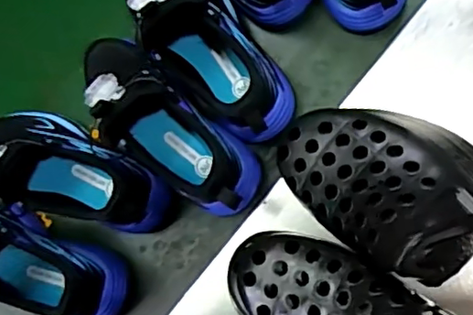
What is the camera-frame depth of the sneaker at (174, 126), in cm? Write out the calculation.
Edges: (84, 53), (250, 204)
Actual span across the view ≈ 19.1 cm
Apparent span = √((250 − 84)² + (204 − 53)²) = 224 px
Focal length ≈ 590 px
Distance = focal length × actual span ÷ apparent span = 590 × 19.1 ÷ 224 = 50.3 cm
